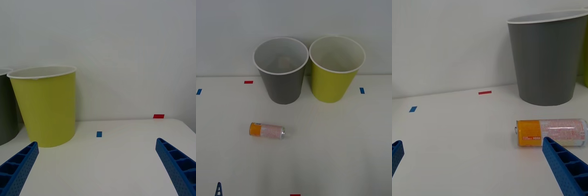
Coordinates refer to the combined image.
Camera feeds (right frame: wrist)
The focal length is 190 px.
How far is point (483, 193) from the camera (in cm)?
31.3
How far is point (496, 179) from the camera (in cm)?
33.3
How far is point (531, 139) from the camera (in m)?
0.366
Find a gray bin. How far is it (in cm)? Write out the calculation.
Location: (546, 61)
Endpoints: (514, 63), (580, 55)
Apparent size = sqrt((580 - 514)^2 + (63 - 55)^2) = 66 px
Actual size ≈ 17.0 cm
Depth = focal length * actual size / apparent size = 190 * 17.0 / 66 = 48.9 cm
